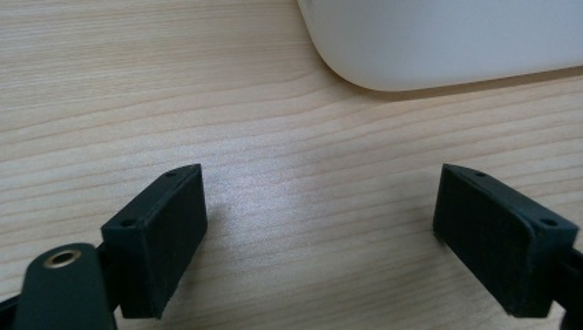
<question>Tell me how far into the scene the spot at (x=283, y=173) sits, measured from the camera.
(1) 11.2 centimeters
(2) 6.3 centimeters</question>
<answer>(1)</answer>
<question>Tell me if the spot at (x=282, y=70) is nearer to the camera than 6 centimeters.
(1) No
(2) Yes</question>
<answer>(1)</answer>
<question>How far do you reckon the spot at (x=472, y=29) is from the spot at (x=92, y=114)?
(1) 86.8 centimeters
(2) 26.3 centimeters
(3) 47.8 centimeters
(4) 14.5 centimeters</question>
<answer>(4)</answer>
